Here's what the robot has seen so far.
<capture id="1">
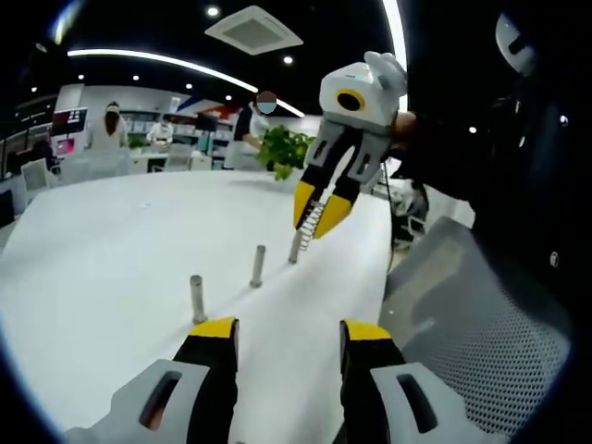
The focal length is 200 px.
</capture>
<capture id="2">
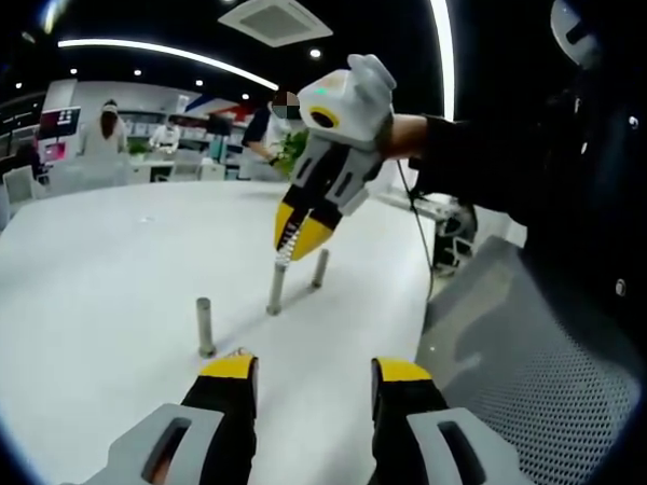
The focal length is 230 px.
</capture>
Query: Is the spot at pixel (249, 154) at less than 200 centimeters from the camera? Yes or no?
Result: Yes.
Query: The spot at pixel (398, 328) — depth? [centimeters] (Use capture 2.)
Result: Roughly 28 centimeters.
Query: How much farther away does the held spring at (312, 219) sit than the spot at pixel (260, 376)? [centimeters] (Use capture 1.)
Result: Something like 7 centimeters.
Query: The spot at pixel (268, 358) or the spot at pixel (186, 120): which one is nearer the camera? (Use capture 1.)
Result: That's the spot at pixel (268, 358).
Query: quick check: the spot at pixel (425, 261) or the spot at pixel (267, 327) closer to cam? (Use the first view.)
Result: That's the spot at pixel (267, 327).
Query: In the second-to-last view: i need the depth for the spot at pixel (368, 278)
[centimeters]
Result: The spot at pixel (368, 278) sits about 33 centimeters away.
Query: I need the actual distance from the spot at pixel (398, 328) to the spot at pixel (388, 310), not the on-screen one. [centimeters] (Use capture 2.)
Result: It comes to 4 centimeters.
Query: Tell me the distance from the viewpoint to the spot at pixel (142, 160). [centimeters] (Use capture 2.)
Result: Close to 196 centimeters.
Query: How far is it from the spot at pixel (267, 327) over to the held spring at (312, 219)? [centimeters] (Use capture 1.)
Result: It comes to 13 centimeters.
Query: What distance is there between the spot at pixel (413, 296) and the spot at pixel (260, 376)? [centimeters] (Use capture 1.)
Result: It's about 23 centimeters.
